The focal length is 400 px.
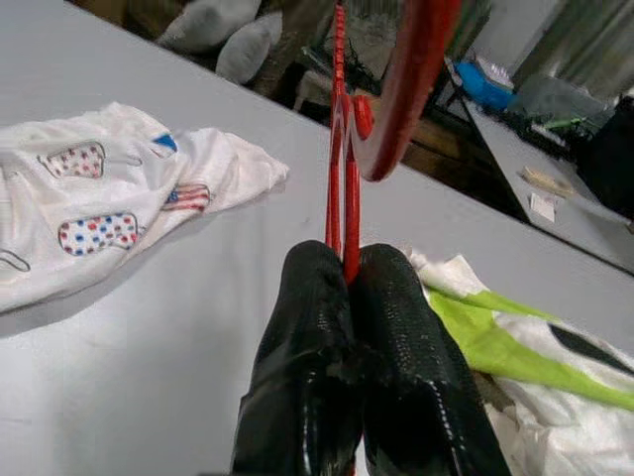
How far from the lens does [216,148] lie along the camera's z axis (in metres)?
0.415

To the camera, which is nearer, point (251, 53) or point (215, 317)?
point (215, 317)

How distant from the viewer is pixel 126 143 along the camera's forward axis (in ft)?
1.137

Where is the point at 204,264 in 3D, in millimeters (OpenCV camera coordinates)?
(-94, 25, 334)

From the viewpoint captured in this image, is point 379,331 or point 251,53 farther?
point 251,53

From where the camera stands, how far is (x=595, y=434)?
0.290 m

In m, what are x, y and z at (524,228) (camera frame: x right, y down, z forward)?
(0.351, -0.010, 0.679)

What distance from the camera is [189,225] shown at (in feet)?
1.180

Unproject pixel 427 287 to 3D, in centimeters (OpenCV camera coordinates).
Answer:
(11.2, 5.3, 40.8)

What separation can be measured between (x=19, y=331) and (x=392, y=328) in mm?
262

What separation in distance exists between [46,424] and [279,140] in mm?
418

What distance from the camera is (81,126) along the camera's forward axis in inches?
14.38

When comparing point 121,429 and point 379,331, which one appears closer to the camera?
point 379,331

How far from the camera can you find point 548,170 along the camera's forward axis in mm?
1084

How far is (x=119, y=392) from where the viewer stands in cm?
23.6

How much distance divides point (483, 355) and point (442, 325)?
309 millimetres

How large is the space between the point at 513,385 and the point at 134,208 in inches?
13.05

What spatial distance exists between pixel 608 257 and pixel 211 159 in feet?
2.534

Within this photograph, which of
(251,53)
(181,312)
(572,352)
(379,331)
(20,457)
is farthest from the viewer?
(251,53)

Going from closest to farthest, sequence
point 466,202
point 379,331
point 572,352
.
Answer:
1. point 379,331
2. point 572,352
3. point 466,202

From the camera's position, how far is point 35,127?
339 mm

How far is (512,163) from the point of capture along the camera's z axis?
100.2cm

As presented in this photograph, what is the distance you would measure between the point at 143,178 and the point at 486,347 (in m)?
0.330
